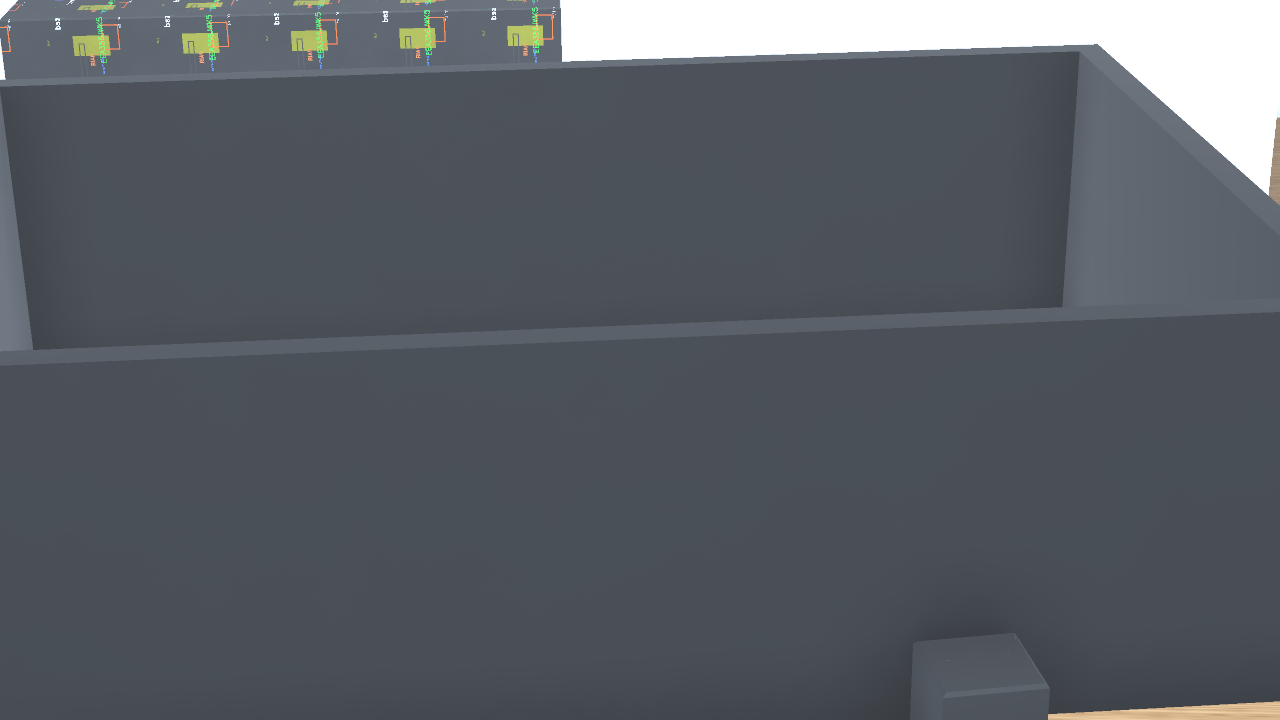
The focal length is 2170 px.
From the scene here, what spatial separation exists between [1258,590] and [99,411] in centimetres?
45.2

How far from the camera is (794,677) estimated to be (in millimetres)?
855

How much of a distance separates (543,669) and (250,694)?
0.11m

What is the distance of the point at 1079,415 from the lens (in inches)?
32.33

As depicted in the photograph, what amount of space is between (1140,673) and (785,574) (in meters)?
0.15

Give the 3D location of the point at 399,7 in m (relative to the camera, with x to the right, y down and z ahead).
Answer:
(-0.132, -0.194, 1.195)

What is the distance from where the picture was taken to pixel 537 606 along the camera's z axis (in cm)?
83.3

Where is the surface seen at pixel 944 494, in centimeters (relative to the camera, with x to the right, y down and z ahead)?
(11.6, 5.1, 82.9)

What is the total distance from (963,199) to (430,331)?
11.94 inches

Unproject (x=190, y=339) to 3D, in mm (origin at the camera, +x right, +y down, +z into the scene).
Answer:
(-247, -11, 1190)

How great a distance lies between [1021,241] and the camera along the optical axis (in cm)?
120.9

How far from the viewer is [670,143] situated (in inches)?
46.06

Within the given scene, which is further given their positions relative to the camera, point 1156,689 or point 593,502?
point 1156,689

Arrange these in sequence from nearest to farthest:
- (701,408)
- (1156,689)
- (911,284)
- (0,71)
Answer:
(701,408) → (1156,689) → (911,284) → (0,71)

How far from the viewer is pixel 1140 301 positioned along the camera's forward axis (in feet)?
3.55

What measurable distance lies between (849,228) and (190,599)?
0.50 metres

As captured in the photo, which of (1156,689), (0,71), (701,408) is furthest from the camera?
(0,71)

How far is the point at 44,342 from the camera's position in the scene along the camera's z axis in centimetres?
118.3

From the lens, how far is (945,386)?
0.81 m

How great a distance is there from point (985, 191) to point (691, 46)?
0.33 m

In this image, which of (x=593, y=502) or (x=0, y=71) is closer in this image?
(x=593, y=502)

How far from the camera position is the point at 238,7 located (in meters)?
1.20
